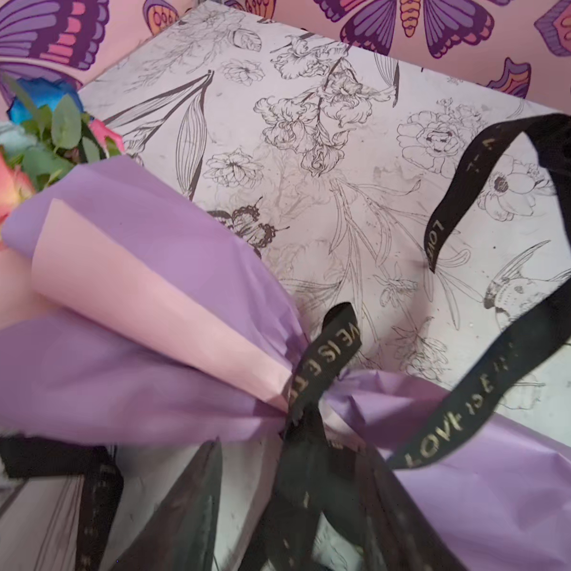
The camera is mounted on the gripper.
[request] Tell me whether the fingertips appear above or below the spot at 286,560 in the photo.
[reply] above
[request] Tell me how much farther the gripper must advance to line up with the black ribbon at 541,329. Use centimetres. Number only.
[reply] 9
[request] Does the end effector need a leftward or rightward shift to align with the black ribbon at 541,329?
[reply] right
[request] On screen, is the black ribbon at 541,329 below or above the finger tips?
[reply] above
